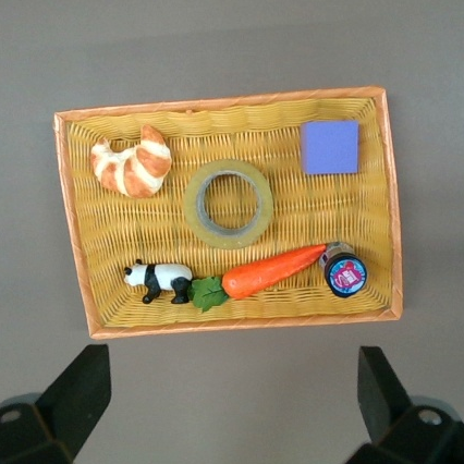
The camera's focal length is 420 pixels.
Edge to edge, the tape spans 10.9cm.
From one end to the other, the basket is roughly 39.6cm.
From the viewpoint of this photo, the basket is 57.0cm away.
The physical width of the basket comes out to 27.7cm.
